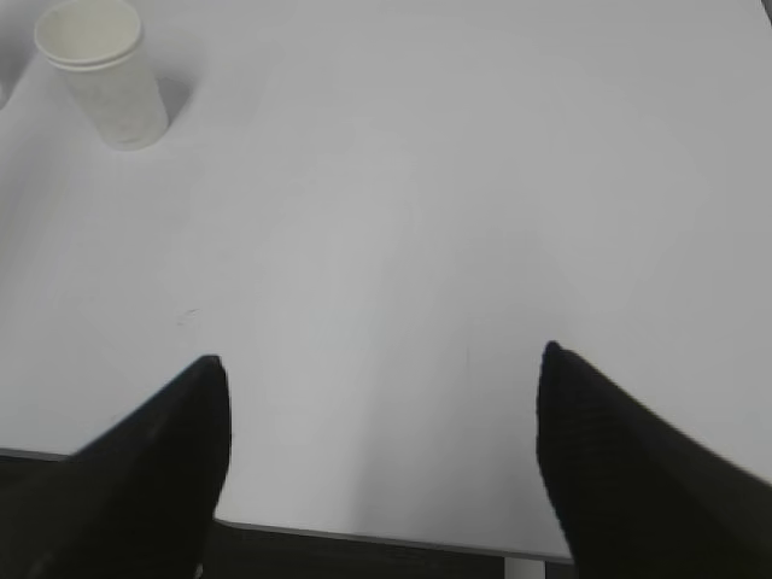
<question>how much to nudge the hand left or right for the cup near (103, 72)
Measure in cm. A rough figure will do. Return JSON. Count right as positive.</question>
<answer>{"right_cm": -18}</answer>
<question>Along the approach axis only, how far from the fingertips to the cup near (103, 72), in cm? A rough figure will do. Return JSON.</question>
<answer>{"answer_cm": 32}</answer>
